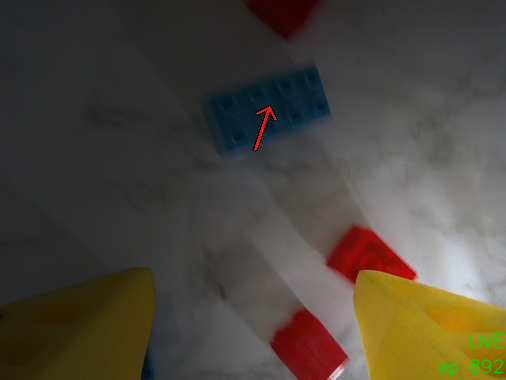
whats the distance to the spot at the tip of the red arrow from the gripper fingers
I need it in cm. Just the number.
9.3

